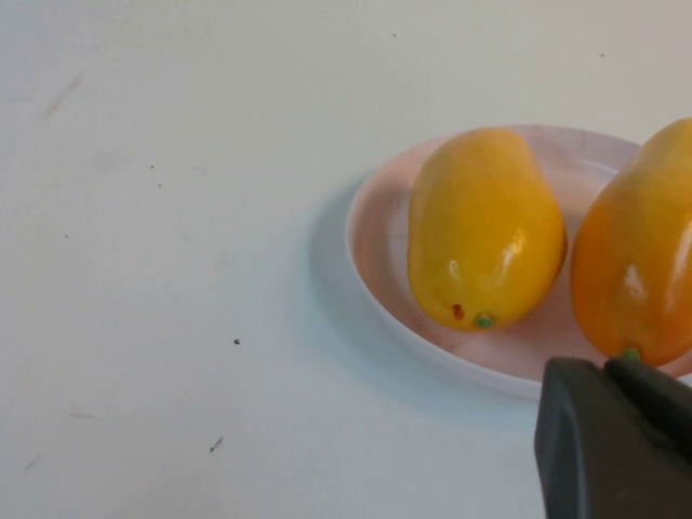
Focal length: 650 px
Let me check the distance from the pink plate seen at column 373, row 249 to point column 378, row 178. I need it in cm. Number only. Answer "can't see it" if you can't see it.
4.8
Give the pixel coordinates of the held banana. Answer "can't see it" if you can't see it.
can't see it
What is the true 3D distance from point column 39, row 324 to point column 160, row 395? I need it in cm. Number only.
7.7
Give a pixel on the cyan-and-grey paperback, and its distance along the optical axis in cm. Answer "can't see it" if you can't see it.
can't see it
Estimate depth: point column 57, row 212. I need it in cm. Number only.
36.6
